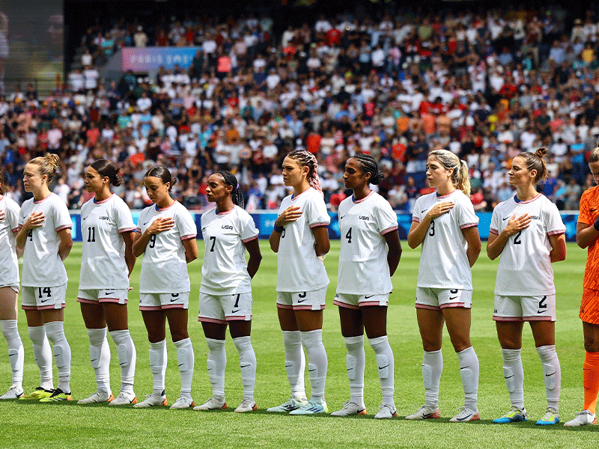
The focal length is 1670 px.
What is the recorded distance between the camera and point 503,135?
5219cm

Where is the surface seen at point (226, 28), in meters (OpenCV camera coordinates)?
(-2.90, -7.81, 66.26)

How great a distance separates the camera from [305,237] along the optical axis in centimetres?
1362

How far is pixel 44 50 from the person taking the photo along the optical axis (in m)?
67.2

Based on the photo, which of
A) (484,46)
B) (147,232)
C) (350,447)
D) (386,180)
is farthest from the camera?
(484,46)

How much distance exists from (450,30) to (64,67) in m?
16.2

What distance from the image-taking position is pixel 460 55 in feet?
194

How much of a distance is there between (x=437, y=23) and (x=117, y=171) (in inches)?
1891

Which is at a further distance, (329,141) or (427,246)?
(329,141)

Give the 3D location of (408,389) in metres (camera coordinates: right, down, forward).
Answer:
(1.03, 1.57, 15.80)

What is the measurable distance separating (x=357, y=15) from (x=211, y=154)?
11.6 metres

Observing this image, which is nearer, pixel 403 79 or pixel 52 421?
pixel 52 421

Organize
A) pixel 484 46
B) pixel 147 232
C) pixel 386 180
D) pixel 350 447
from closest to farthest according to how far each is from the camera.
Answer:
1. pixel 350 447
2. pixel 147 232
3. pixel 386 180
4. pixel 484 46

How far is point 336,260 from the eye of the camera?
3953 centimetres

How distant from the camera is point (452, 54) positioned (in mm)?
59322

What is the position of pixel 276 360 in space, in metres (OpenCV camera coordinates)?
(-0.26, 1.53, 18.78)

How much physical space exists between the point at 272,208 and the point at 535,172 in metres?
38.5

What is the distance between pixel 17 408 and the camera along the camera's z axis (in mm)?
13877

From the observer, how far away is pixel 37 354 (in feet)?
49.0

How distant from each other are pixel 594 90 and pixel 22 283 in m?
40.9

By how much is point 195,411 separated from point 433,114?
4158 cm

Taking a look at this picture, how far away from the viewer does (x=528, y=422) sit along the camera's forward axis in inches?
495

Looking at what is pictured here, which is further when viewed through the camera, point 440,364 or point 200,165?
point 200,165
